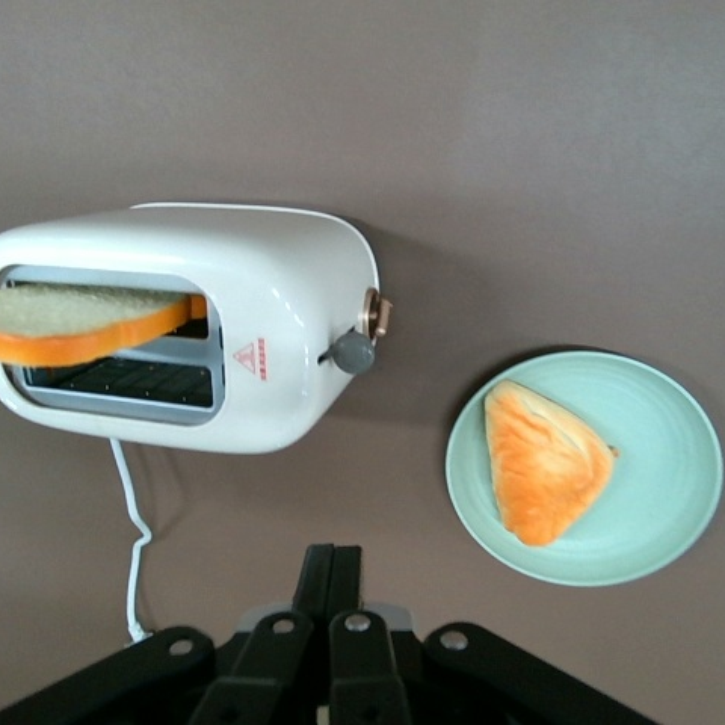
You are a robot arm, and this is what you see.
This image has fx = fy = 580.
Input: I'm about to grab the triangular pastry. How wide is it? Answer in centimeters. Format: JSON
Output: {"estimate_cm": 10.7}
Input: I'm trying to tell which is farther from the camera, the toaster button or the triangular pastry. Format: JSON
Output: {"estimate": "triangular pastry"}
Input: What's the spatial distance between the toaster button at x=352, y=351 and the triangular pastry at x=539, y=462? Answer in centimeters. Format: JSON
Output: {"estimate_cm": 17.8}
Input: Which is at a greater distance from the camera, the cream-white toaster or the green plate? Format: JSON
Output: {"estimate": "green plate"}
